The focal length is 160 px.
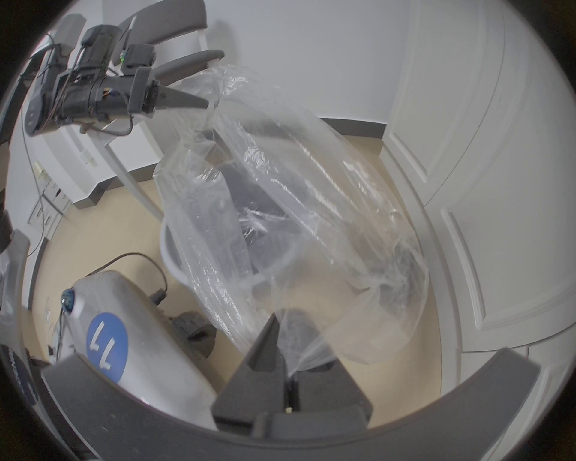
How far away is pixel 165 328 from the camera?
14.5 cm

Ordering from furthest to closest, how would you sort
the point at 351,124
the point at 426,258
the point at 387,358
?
the point at 351,124
the point at 426,258
the point at 387,358

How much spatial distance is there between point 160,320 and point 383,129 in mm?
1118

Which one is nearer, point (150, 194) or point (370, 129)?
point (150, 194)

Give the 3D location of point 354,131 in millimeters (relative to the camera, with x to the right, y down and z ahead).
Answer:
(369, -552, 728)

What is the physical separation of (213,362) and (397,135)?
2.944 ft

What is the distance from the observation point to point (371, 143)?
2.337ft

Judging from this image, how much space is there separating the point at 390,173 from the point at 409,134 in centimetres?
20.3

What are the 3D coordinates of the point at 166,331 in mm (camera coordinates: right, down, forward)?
(-153, 126, 140)

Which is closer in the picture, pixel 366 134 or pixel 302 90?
pixel 302 90

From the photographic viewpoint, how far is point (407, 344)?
0.871 ft

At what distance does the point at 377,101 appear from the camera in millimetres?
564

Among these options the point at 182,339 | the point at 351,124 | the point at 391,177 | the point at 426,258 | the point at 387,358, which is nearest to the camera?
the point at 182,339

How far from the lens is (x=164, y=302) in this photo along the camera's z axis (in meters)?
0.347

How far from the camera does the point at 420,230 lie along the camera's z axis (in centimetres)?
39.6

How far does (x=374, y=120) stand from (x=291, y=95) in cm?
45.4

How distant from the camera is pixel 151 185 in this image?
0.649 metres

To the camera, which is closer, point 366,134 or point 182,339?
point 182,339

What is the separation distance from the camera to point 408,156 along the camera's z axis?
1.359 ft

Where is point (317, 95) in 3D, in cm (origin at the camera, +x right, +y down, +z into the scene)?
(14.0, -65.0, 58.7)

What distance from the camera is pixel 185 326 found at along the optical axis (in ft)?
0.722

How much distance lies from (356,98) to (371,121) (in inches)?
6.09

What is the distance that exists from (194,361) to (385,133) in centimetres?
87.5
